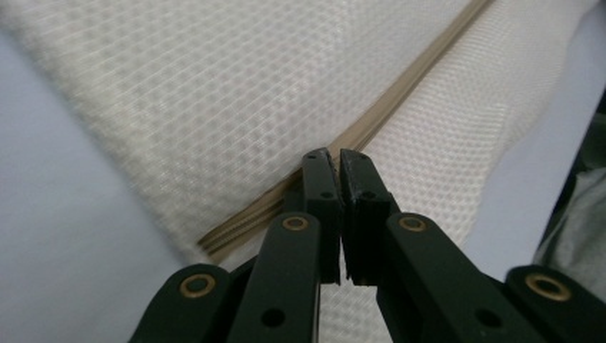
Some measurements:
The camera sees the spot at pixel (x=333, y=270) at a depth of 82 mm.
In this photo, of the spot at pixel (x=435, y=43) and the spot at pixel (x=300, y=117), the more distant one is the spot at pixel (x=435, y=43).
The camera's distance to the spot at pixel (x=39, y=189) comes out to 92 mm.
The estimated depth of the spot at pixel (x=76, y=17) from the camera is 101 mm.
In camera coordinates, the spot at pixel (x=226, y=76) has a depth of 120 mm.
The picture puts the spot at pixel (x=76, y=43) at a depth of 100 mm.
